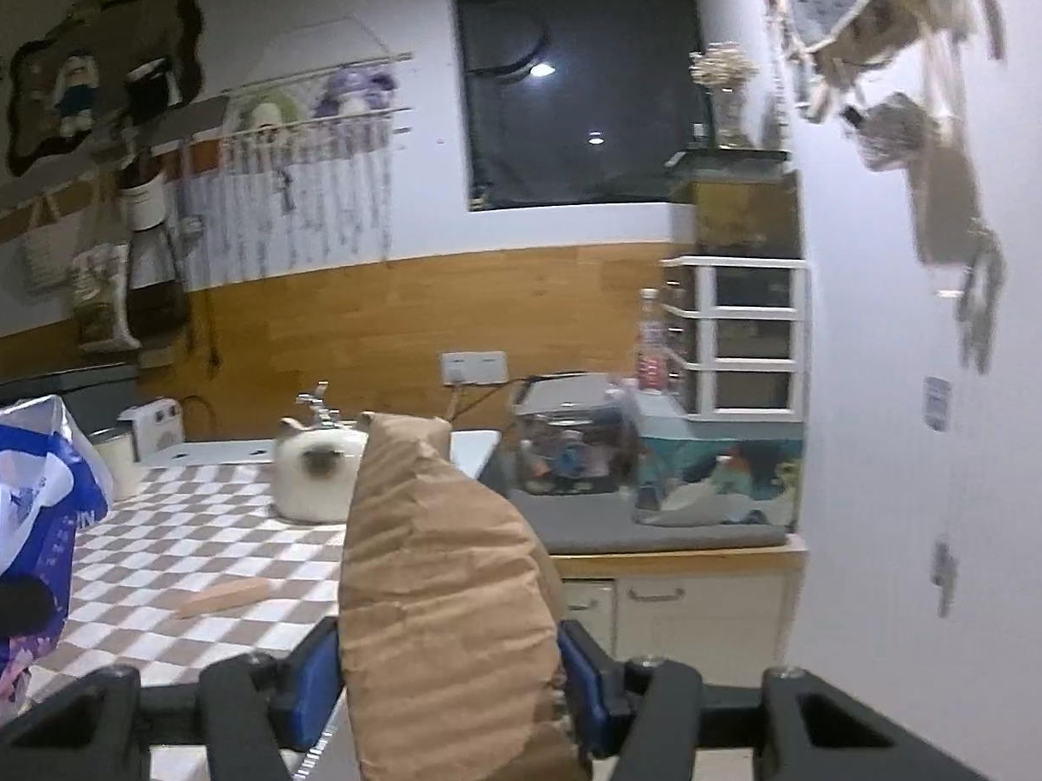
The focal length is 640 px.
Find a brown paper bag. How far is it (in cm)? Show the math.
Position in the image: (449, 598)
Opposite edges: (339, 624), (561, 592)
Span in pixels = √((561 - 339)² + (624 - 592)²) = 224 px
Physical span ≈ 4.5 cm
Distance from the camera = focal length × physical span / span in pixels = 640 × 4.5 / 224 = 12.9 cm
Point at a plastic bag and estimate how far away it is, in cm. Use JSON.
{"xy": [31, 478], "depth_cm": 17.6}
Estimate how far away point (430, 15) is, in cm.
142.2
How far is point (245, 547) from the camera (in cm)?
67.8
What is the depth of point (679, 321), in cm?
112.4
